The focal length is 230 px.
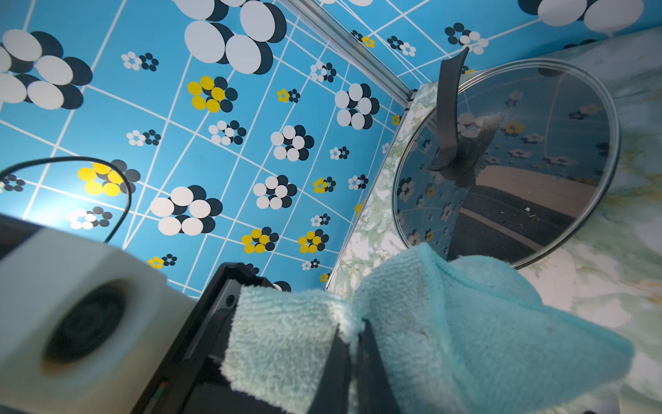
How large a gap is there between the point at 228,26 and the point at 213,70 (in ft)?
0.341

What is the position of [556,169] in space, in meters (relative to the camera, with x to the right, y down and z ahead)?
(0.244, -0.036, 0.265)

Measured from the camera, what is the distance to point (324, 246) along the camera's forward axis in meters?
0.773

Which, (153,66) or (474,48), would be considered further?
(153,66)

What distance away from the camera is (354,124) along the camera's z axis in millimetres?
722

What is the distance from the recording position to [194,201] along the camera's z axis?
24.02 inches

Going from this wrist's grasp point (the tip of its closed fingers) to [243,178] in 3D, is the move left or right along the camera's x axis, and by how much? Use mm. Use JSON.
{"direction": "left", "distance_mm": 280}

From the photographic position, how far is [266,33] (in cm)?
58.6

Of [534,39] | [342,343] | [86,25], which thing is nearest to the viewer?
[342,343]

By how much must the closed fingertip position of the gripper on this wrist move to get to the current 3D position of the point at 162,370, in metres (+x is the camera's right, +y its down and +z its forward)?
(-0.081, 0.018, 0.006)

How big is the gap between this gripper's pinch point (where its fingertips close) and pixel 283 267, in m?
0.685

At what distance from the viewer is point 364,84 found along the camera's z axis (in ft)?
2.304

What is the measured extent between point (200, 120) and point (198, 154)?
7.7 centimetres

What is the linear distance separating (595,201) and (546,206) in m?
0.040

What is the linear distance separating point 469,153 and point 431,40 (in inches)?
12.38

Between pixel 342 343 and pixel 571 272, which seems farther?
pixel 571 272

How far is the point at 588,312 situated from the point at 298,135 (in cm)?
64.9

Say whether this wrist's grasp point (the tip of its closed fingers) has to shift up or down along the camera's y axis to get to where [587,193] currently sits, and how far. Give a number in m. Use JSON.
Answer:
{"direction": "up", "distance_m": 0.059}

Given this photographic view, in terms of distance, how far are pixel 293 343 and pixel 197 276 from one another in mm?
710

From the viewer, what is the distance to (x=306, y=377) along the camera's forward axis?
3.22 inches

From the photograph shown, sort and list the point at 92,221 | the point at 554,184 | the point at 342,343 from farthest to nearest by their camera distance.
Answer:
the point at 92,221
the point at 554,184
the point at 342,343

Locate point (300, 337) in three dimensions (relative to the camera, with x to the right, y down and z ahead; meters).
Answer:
(-0.016, 0.047, 0.087)

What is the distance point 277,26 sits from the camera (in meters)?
0.590

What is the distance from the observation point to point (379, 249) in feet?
1.854

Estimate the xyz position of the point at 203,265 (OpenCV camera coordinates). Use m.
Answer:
(-0.399, 0.165, 0.655)

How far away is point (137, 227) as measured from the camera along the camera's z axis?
0.577 metres

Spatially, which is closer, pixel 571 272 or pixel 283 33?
pixel 571 272
